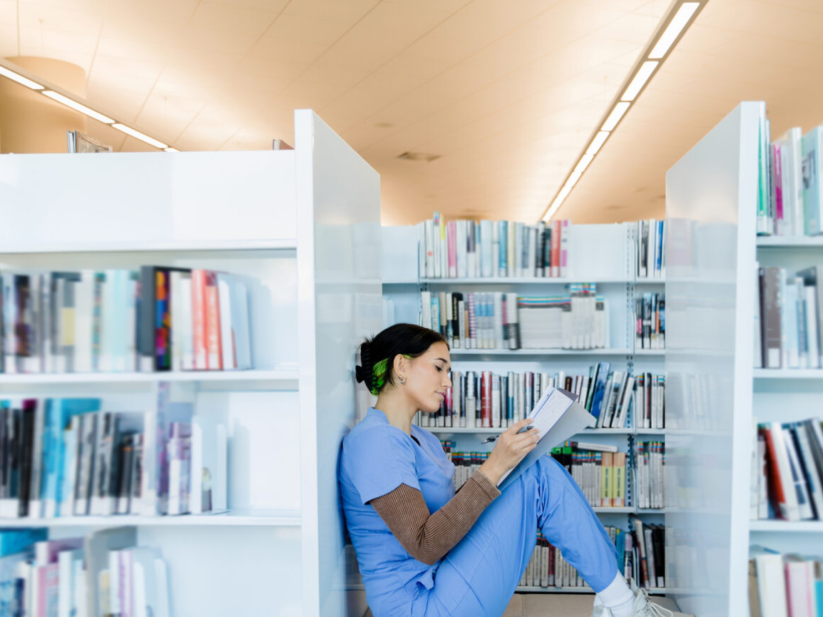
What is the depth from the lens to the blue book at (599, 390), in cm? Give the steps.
Edge pixels: (609, 364), (595, 425)
Actual size across the view ≈ 33.2 cm
Size in the image = √((609 - 595)² + (425 - 364)²) = 63 px
Focal length ≈ 630 px
Distance from the camera = focal length × actual size / size in the image = 630 × 33.2 / 63 = 332.0 cm
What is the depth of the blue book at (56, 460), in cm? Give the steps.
Edge pixels: (66, 397), (57, 516)
Actual size across the view ≈ 29.7 cm
Size in the image = √((66 - 57)² + (516 - 397)²) = 119 px
Distance from the camera = focal length × actual size / size in the image = 630 × 29.7 / 119 = 157.2 cm
